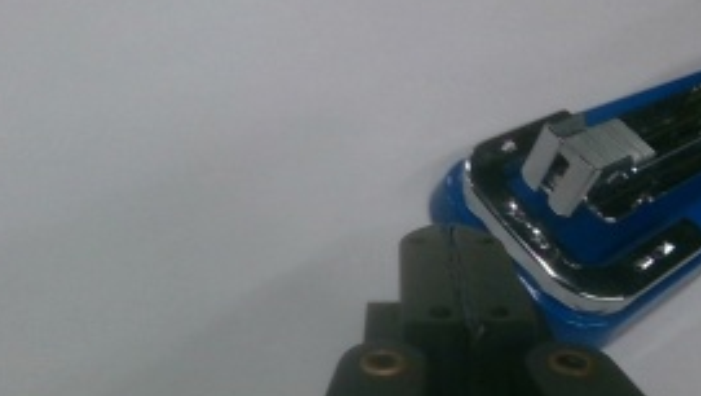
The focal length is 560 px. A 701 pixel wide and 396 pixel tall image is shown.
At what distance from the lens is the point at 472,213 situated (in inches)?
5.26

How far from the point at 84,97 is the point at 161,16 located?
0.136ft

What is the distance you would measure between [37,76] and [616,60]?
19.0 centimetres

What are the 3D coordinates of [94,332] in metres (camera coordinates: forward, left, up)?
(0.114, 0.051, -0.027)

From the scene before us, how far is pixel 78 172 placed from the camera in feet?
0.456

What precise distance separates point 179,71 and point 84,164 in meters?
0.042

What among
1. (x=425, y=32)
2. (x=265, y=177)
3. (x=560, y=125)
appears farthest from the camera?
(x=425, y=32)

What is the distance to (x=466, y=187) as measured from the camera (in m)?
0.134

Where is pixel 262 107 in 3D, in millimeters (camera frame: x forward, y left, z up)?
(162, 24, 25)

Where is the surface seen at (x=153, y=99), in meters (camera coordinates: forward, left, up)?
(0.158, 0.053, 0.026)

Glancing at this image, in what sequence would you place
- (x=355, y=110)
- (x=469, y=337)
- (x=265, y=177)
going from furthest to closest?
(x=355, y=110) → (x=265, y=177) → (x=469, y=337)

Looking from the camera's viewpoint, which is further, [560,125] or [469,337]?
[560,125]

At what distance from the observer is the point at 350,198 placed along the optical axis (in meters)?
0.145

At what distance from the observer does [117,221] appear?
13.1cm

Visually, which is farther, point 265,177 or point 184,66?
point 184,66

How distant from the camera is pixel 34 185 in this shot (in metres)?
0.135

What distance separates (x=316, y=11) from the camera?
19.7 centimetres

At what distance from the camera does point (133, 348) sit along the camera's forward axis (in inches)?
4.43

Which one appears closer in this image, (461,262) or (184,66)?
(461,262)

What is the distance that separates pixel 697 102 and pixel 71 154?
0.523 ft

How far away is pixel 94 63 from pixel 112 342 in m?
0.087

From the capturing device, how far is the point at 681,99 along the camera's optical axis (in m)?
0.142

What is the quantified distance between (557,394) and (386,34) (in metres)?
0.154
